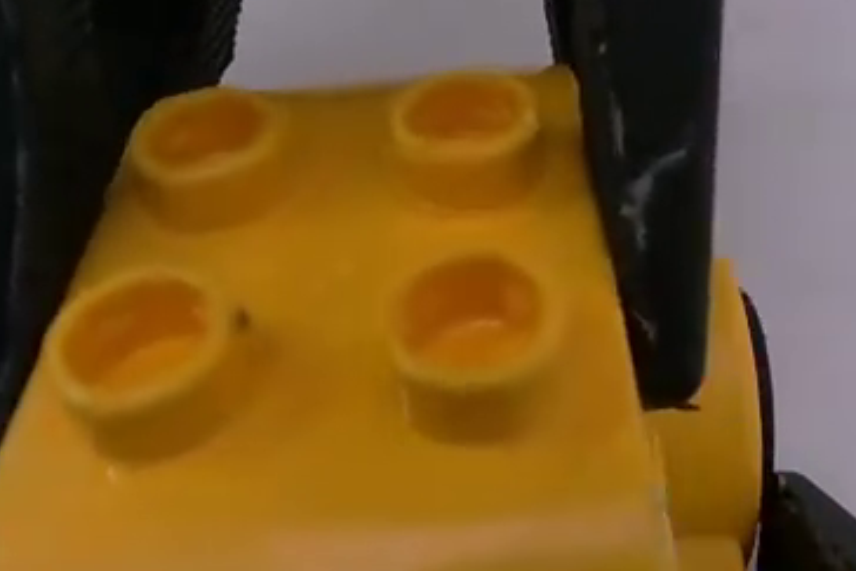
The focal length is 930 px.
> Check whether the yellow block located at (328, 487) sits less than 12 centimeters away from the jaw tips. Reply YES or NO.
YES
